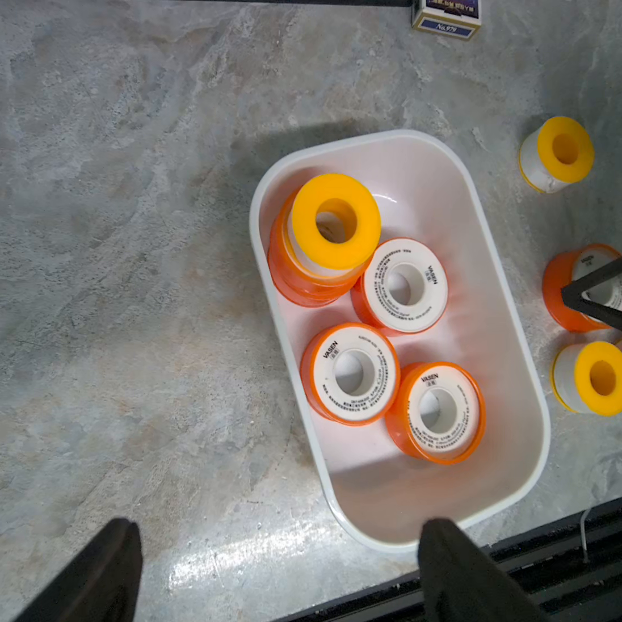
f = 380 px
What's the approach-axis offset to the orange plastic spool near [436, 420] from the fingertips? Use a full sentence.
Projected onto the approach axis, the distance from the fingertips to the orange plastic spool near [436, 420] comes to 17.7 cm.
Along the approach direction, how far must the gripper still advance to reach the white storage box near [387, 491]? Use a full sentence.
The gripper's remaining advance to be level with the white storage box near [387, 491] is 13.4 cm.
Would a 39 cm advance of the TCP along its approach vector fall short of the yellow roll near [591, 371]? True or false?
False.
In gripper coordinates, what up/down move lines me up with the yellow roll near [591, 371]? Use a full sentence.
The up/down move of the end effector in its own frame that lines it up with the yellow roll near [591, 371] is 9.9 cm down.
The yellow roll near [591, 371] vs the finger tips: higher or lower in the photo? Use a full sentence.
The yellow roll near [591, 371] is higher in the photo.
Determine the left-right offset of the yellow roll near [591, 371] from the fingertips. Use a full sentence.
The side-to-side move that centers the gripper on the yellow roll near [591, 371] is 26.7 cm right.
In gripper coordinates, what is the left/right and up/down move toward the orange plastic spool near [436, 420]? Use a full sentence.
Aligning the claw with the orange plastic spool near [436, 420] in the gripper frame takes 12.6 cm right and 12.2 cm down.
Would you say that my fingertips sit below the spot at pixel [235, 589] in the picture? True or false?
False.
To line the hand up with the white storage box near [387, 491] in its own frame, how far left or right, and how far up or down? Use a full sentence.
To center the white storage box near [387, 491] on the tool axis, the gripper moves 7.8 cm right and 14.7 cm down.
